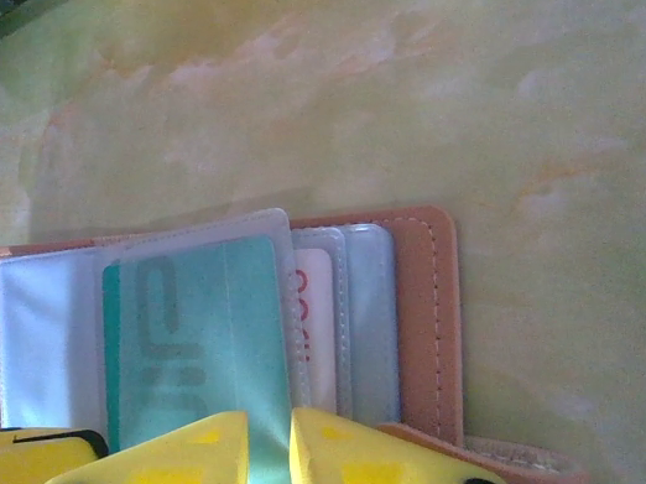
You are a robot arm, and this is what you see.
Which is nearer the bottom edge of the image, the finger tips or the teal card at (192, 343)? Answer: the finger tips
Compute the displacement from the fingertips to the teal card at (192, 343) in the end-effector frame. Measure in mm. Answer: left 18, up 4 and forward 23
